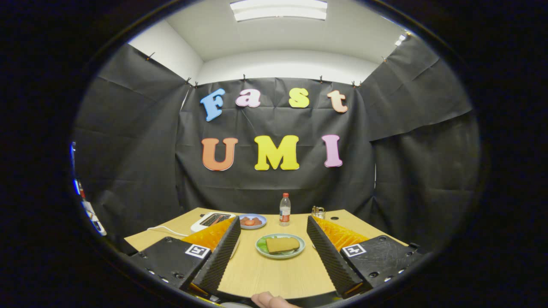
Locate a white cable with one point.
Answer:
(165, 230)

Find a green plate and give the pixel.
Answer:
(261,248)

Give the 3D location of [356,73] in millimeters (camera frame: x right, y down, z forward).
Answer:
(1002, -1216, 1200)

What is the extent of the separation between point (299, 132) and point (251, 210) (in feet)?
2.700

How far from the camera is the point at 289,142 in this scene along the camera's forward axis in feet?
3.594

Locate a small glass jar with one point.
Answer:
[318, 211]

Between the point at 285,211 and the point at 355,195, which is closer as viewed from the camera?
the point at 285,211

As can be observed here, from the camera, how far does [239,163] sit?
1.049 metres

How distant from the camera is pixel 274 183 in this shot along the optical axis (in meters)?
1.050

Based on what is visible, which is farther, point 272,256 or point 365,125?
point 365,125

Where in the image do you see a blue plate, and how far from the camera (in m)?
(252, 221), 0.711 m

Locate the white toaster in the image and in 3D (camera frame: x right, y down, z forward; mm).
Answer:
[212,220], at (-244, 272, 416)

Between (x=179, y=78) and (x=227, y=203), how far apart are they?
59.07 inches

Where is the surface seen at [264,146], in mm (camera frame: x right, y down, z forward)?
(-103, -100, 1081)

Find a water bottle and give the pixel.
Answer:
(284,209)

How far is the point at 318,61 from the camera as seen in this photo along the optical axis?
1238 mm

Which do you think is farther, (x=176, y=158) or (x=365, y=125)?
(x=365, y=125)

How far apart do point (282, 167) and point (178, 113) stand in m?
1.141

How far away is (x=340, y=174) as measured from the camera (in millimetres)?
1073

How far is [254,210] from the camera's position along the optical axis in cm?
100.6

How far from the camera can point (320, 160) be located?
1.079 m

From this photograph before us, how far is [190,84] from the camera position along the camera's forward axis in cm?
108.1

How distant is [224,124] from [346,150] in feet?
3.511
